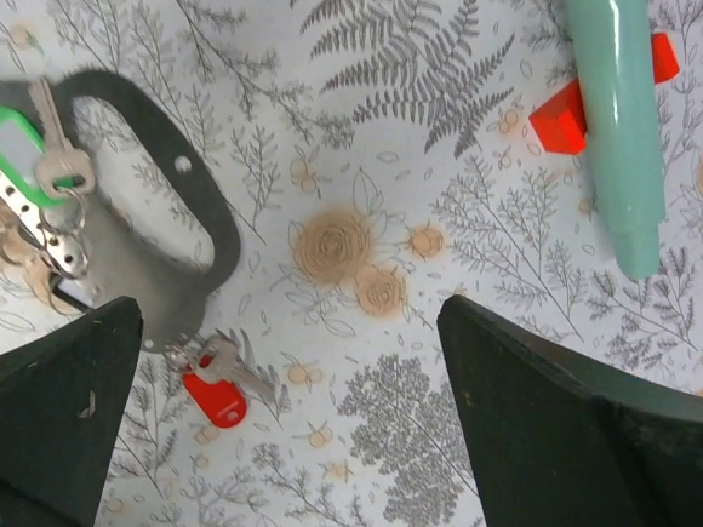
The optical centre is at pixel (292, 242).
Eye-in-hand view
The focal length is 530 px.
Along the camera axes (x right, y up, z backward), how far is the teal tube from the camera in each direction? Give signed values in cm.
[15.3, 11.4, -25.2]
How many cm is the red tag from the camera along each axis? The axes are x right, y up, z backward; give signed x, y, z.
[-4.2, -8.7, -29.5]
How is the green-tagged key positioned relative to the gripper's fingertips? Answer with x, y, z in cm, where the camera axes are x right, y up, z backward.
[-12.4, 6.4, -7.8]
